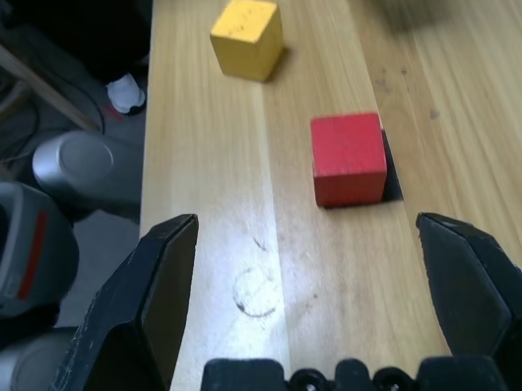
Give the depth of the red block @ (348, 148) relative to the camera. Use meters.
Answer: The depth is 0.218 meters.
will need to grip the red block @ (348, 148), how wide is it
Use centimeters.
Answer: It's about 3.9 centimeters across.
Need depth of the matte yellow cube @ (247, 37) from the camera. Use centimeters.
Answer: Approximately 27.0 centimeters.
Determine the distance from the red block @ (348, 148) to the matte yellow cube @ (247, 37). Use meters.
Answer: Roughly 0.116 meters in a straight line.
